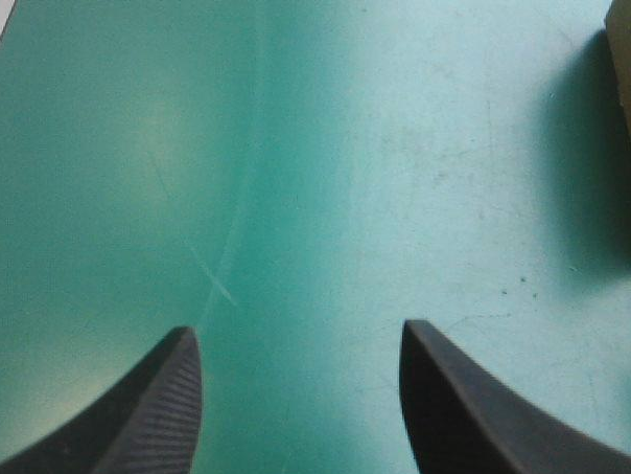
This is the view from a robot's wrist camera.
**Question:** In 3D, how far are the fingertips from the brown board at (622, 64)? Measure in m. Tell me briefly.
**Answer:** roughly 0.327 metres

